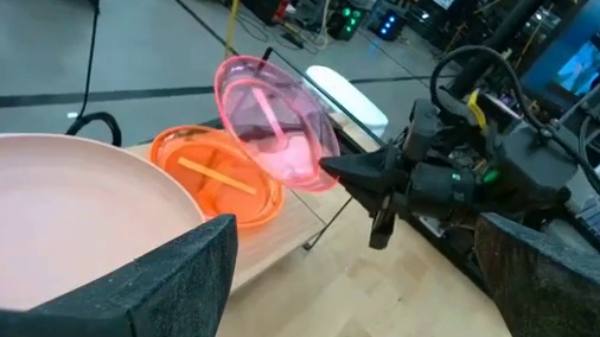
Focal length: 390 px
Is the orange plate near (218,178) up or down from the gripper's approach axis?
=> Down.
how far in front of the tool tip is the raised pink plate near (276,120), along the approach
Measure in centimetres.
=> 28 centimetres.
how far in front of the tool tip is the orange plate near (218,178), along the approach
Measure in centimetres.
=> 31 centimetres.
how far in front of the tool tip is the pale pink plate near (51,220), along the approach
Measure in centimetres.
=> 15 centimetres.
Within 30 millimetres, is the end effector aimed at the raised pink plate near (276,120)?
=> No.
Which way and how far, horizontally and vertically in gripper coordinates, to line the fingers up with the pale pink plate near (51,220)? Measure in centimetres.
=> Left by 21 centimetres / down by 7 centimetres.
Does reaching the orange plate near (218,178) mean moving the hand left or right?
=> Left.
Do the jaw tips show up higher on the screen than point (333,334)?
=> Yes.
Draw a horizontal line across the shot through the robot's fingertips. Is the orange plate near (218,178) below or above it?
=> Above.
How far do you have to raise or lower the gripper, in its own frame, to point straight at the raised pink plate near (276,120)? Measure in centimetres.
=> Down by 3 centimetres.
